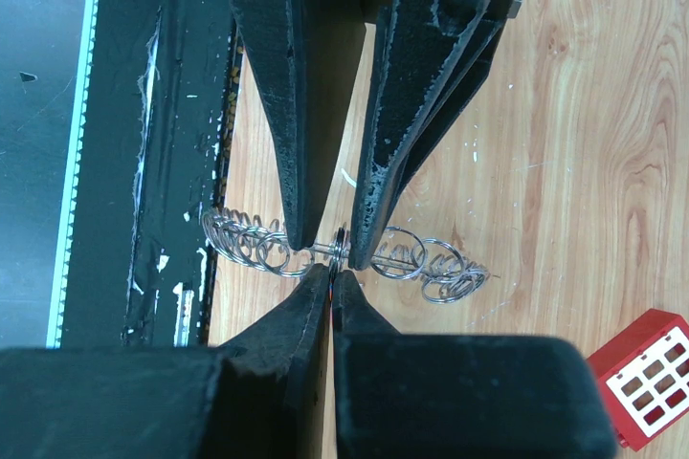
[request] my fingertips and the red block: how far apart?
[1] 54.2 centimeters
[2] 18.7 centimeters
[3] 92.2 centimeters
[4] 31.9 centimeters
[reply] 4
